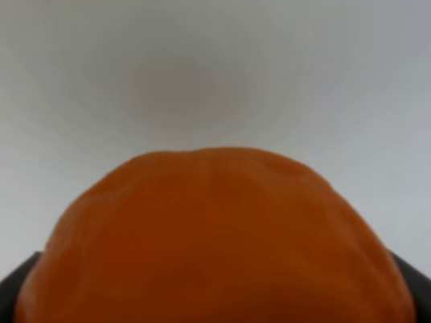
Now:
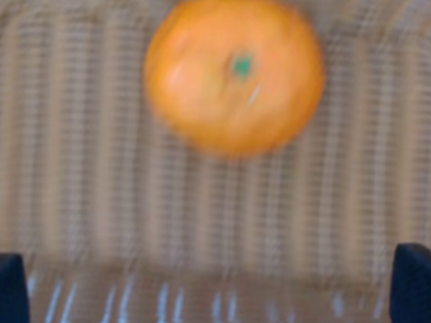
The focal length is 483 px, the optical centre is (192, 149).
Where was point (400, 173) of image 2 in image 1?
out of view
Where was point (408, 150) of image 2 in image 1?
out of view
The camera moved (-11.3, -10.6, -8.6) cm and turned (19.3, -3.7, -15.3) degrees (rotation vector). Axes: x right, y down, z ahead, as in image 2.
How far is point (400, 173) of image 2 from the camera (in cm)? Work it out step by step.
Same point in image 1: out of view, so can't triangulate
Estimated depth ≈ 23.8 cm
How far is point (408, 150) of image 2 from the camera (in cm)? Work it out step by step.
Same point in image 1: out of view, so can't triangulate
Estimated depth ≈ 23.8 cm
